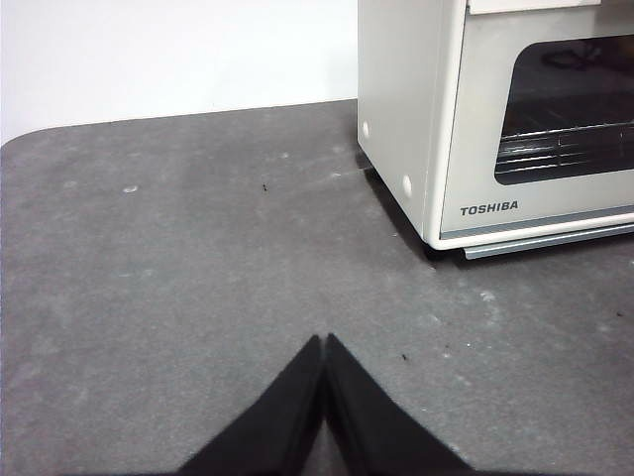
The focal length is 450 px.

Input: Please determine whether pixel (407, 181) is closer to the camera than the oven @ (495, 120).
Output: No.
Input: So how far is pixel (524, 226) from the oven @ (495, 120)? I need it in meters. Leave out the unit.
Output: 0.089
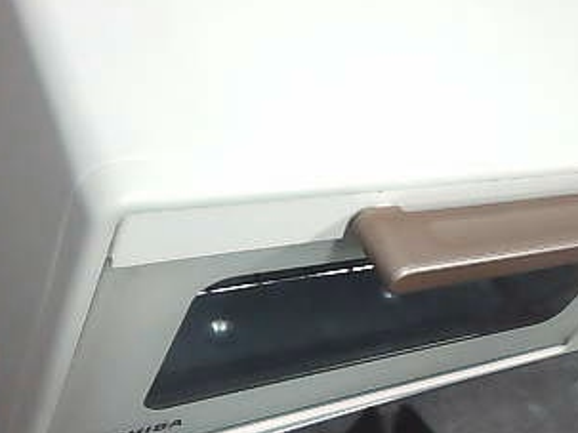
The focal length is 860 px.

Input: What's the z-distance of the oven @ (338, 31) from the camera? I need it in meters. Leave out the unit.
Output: 0.297
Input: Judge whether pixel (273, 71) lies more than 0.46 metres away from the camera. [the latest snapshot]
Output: No.
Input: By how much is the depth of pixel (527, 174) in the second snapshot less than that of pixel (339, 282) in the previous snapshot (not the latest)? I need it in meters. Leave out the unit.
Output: 0.049
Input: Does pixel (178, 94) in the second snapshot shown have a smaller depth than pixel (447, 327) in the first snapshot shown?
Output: Yes.
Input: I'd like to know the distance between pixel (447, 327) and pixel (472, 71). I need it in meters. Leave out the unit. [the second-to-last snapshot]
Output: 0.155
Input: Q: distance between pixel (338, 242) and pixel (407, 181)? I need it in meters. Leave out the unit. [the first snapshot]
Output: 0.080
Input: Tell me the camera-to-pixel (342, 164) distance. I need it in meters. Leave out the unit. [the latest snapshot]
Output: 0.254
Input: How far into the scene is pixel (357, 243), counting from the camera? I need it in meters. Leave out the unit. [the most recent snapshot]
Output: 0.272
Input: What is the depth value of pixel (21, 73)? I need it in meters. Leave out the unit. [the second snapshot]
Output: 0.264
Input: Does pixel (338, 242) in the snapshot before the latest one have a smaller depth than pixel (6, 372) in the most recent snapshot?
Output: No.
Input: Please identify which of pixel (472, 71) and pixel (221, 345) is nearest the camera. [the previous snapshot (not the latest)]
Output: pixel (472, 71)
